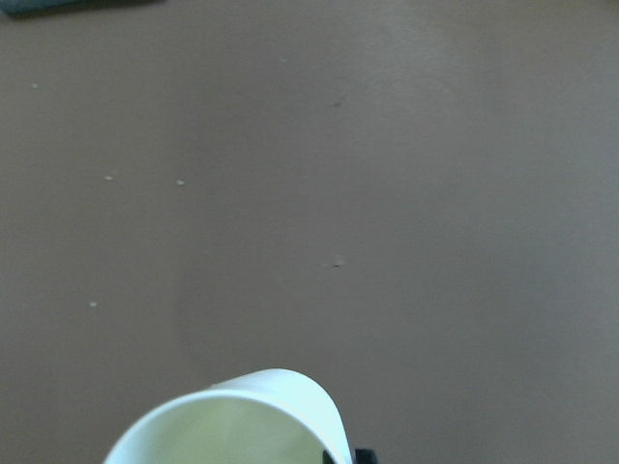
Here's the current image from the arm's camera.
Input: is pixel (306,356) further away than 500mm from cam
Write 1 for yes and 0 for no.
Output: 0
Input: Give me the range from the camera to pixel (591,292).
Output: It's about 231mm away.
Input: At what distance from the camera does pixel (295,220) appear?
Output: Pixel (295,220) sits about 259mm away.
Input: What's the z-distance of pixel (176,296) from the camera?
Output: Depth: 263mm.
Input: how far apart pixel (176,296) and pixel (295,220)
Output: It comes to 83mm.
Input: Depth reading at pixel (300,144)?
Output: Somewhere near 265mm.
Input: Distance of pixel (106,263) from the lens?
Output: 272mm from the camera.
